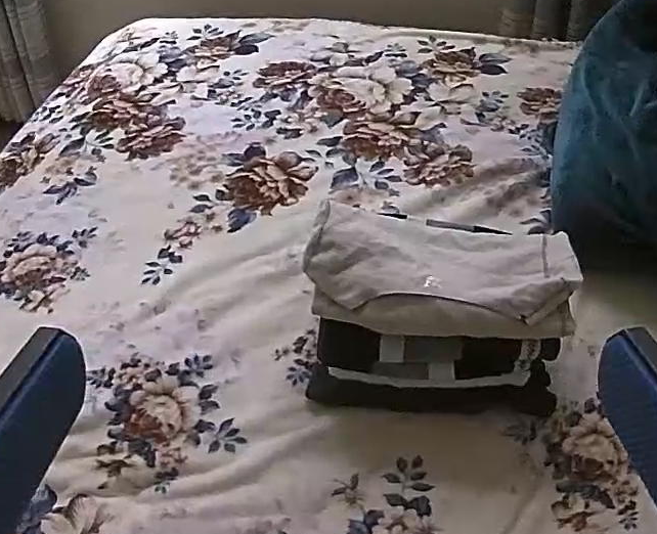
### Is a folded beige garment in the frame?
yes

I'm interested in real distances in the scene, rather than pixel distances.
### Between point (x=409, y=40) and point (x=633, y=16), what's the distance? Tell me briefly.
Looks like 23 inches.

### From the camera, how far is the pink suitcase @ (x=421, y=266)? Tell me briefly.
No pink suitcase in view, so I can't say.

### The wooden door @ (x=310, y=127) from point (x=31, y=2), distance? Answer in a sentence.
I don't see the wooden door anywhere in the frame.

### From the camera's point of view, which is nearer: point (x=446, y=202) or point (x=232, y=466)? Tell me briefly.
The closer one is point (x=232, y=466).

